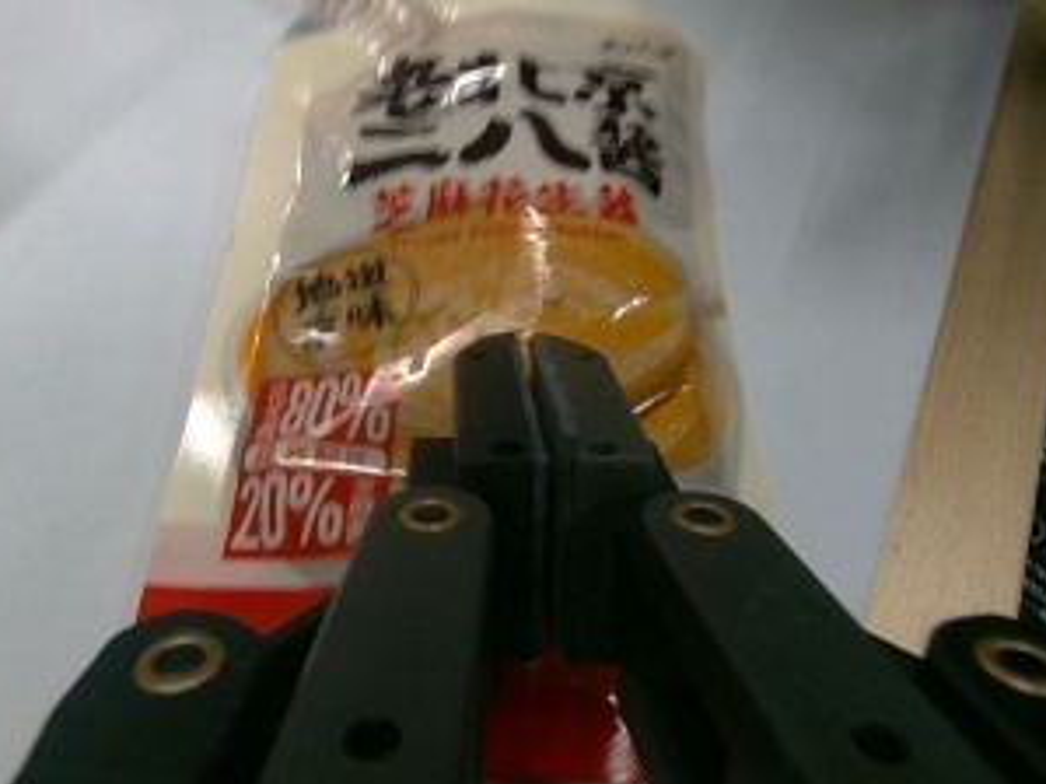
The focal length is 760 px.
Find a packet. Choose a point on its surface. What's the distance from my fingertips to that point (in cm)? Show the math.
Where the fingertips would meet: pixel (540, 433), depth ≈ 11.2 cm
Packet: pixel (481, 204), depth ≈ 12.8 cm
Ahead = object depth − fingertip depth = 12.8 − 11.2 = 1.6 cm
Right of the fingertips ≈ -0.8 cm
Down from the fingertips ≈ -3.8 cm
Total distance = √(ahead² + right² + down²) = √(1.6² + (-0.8)² + (-3.8)²) = 4.2 cm
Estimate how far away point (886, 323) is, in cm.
14.5
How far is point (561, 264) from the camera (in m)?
0.122
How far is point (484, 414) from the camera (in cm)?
8.7
